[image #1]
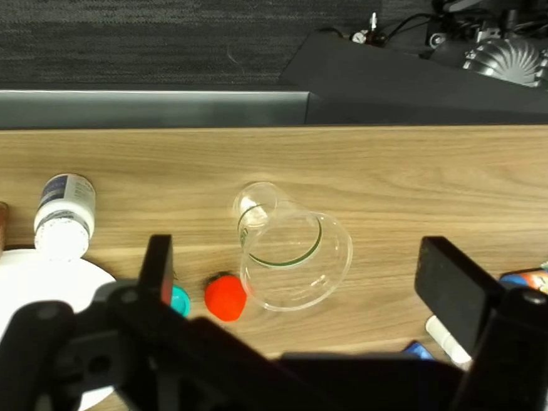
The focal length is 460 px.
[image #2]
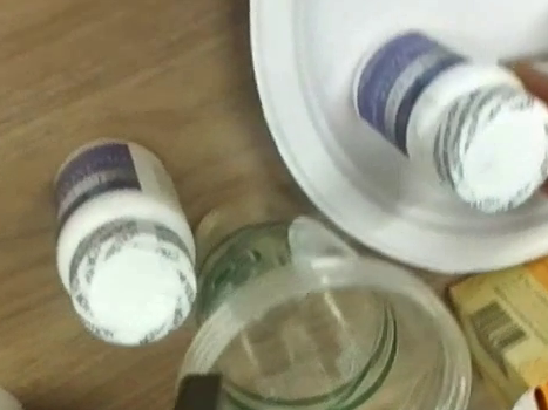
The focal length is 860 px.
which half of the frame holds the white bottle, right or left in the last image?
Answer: right
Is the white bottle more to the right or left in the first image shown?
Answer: left
